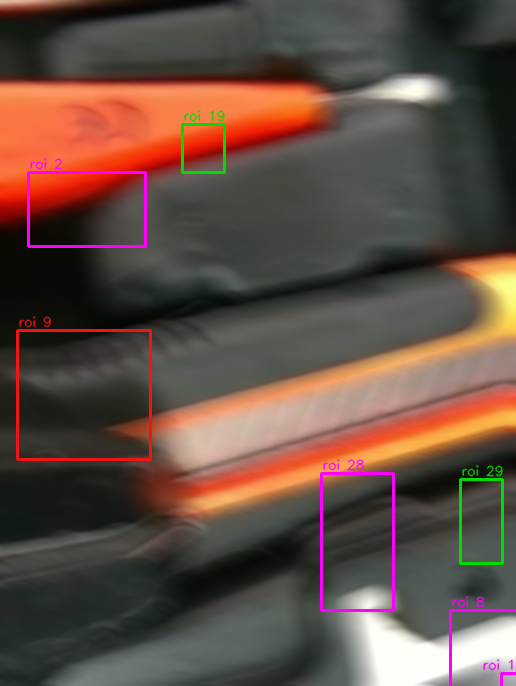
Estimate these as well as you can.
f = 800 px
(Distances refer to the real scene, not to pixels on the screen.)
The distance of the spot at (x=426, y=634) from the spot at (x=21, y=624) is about 5.8 centimetres.
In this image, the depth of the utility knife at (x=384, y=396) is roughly 10.9 centimetres.
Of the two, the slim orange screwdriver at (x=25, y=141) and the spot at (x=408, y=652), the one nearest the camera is the slim orange screwdriver at (x=25, y=141).
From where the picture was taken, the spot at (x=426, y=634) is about 9.9 centimetres away.
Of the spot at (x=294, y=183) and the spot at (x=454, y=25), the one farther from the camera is the spot at (x=454, y=25).
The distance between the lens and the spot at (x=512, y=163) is 13.2 centimetres.
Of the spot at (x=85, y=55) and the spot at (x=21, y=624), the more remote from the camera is the spot at (x=85, y=55).
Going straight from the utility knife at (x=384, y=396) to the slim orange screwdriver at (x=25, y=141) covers 5.6 centimetres.
